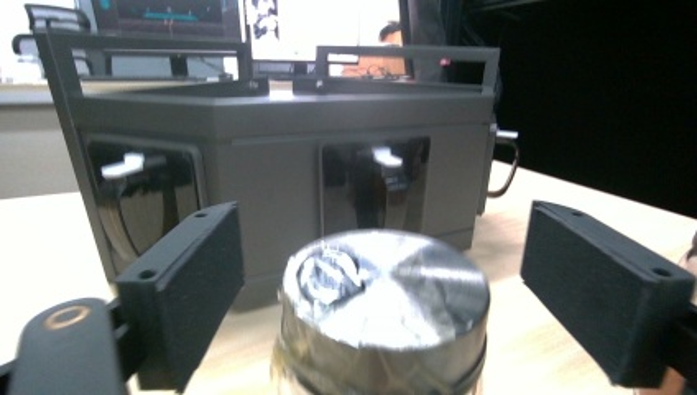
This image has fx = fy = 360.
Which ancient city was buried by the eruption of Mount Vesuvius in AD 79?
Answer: Pompeii
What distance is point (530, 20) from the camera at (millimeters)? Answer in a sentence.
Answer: The depth at point (530, 20) is 1404 mm.
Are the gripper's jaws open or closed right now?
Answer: They're open.
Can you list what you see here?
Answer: There's a round metallic lid between two black gripper jaws, a dark grey structure with glossy black panels and handles, a light wood-look tabletop, and screens in the background.
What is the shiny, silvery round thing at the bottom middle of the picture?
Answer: A metal lid or cap
